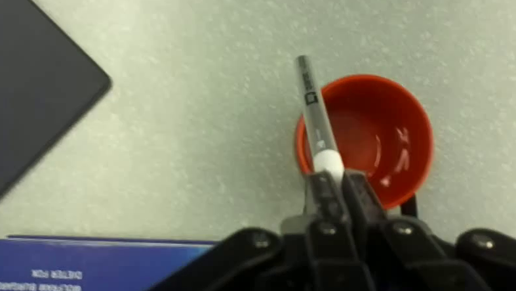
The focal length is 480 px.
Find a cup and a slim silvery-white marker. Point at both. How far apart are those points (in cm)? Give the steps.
Cup: pixel (379, 121), depth ≈ 36.5 cm
Slim silvery-white marker: pixel (327, 162), depth ≈ 17.5 cm
Difference in the image plane ≈ 7.6 cm
Depth difference = 36.5 - 17.5 = 19.0 cm
Distance = √(difference in the image plane² + depth difference²) = √(7.6² + 19.0²) = 20.5 cm
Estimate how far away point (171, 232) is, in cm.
39.5
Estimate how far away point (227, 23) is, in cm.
40.3
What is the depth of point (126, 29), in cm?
40.3
